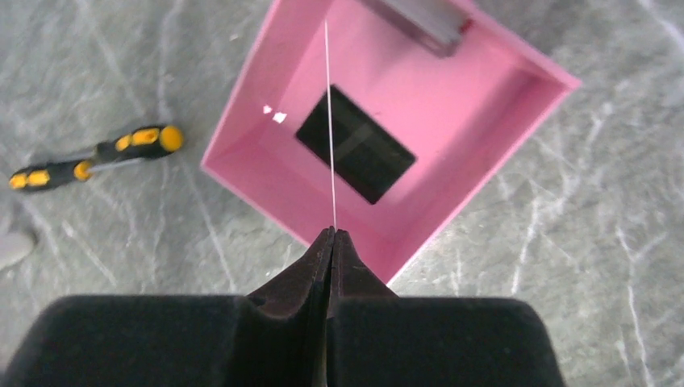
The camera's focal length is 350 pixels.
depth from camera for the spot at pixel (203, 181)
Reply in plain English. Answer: About 335 mm.
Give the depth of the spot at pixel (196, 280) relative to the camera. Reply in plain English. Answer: Estimated at 387 mm.
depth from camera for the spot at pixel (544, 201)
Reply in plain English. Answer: It's about 249 mm away.
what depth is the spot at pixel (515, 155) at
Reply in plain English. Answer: Approximately 245 mm.
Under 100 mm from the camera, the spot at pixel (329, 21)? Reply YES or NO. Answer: NO
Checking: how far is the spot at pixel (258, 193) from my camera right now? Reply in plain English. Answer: Roughly 244 mm.
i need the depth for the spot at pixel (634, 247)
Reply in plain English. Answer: 242 mm.
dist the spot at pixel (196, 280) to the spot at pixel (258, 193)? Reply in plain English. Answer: The distance is about 202 mm.
